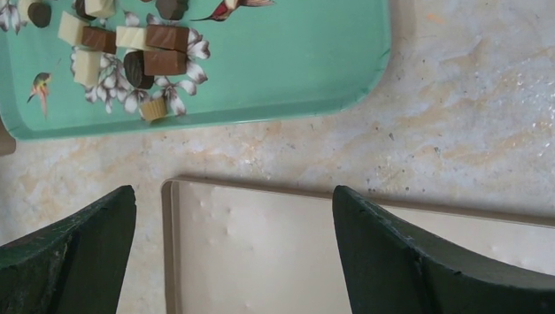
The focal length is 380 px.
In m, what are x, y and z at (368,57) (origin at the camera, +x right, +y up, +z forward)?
(0.061, 0.067, 0.262)

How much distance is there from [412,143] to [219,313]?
0.750ft

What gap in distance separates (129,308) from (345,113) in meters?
0.31

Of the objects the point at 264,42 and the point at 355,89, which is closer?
the point at 355,89

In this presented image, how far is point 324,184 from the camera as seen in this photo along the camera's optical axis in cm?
29.3

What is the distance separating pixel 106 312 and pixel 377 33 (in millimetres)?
226

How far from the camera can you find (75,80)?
36.8 centimetres

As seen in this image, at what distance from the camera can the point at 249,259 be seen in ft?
1.09

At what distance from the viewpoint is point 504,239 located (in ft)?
0.82

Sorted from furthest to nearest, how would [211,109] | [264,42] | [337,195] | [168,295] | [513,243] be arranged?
[168,295] > [211,109] > [264,42] > [513,243] > [337,195]

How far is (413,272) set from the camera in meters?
0.08

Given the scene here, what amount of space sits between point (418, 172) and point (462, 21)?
9.8 cm

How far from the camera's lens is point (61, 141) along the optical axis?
0.42 m

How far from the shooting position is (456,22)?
241 mm

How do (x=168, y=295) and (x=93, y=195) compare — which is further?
(x=93, y=195)

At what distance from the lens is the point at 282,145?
302 millimetres

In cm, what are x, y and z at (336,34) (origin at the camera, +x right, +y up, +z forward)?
(4.1, 8.5, 26.8)

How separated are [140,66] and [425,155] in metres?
0.24

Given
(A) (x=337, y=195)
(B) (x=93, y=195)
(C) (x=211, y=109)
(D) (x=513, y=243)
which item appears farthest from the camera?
(B) (x=93, y=195)

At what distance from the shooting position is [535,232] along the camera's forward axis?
0.795 feet

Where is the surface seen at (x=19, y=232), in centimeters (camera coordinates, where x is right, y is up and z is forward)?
(-34.2, -10.0, 48.0)

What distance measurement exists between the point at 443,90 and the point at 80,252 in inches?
9.06

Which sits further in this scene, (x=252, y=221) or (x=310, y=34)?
(x=252, y=221)
